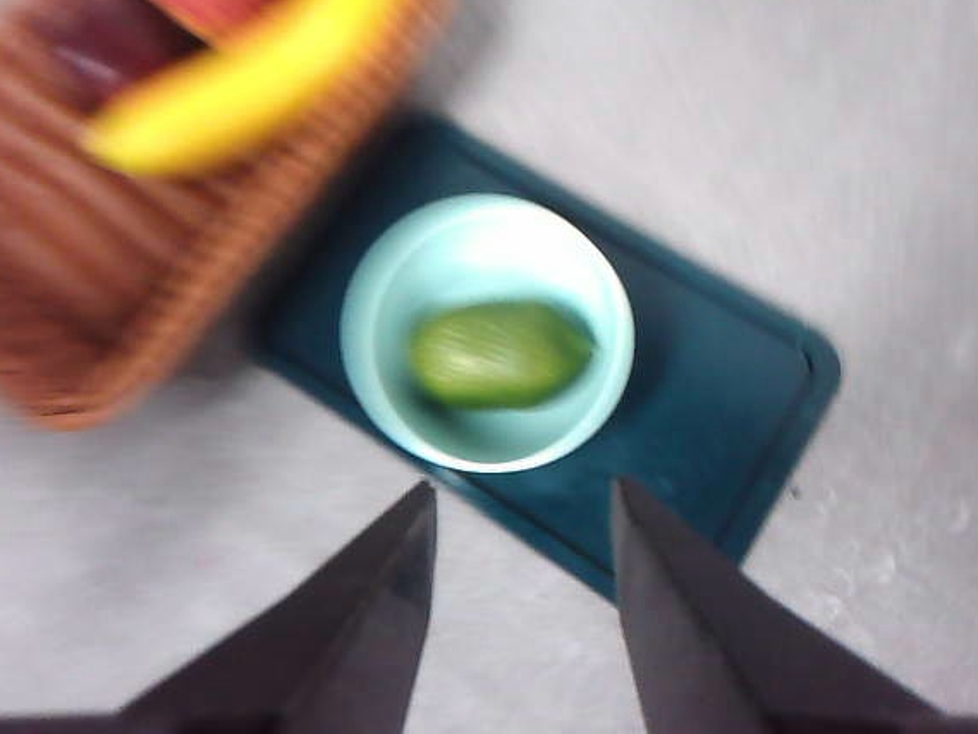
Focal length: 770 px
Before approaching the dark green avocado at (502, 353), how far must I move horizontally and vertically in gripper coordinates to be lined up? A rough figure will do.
Left: 1 centimetre, down: 6 centimetres.

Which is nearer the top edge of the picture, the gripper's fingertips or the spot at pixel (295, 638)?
The gripper's fingertips are nearer the top of the picture than the spot at pixel (295, 638).

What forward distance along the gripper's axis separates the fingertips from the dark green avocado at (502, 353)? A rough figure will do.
21 centimetres.

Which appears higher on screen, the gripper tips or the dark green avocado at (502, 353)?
In the picture, the dark green avocado at (502, 353) appears higher than the gripper tips.

